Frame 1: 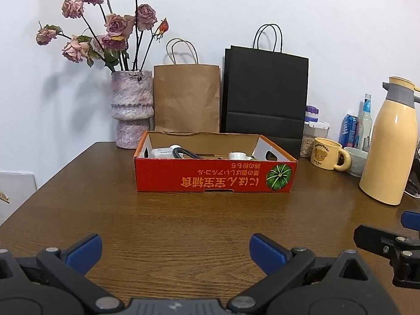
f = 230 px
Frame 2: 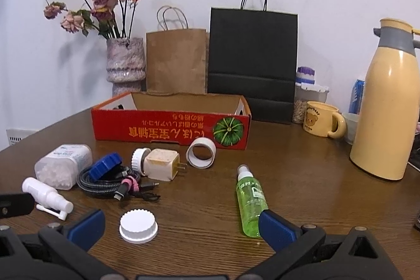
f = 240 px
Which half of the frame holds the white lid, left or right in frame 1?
Right
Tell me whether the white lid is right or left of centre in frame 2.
Left
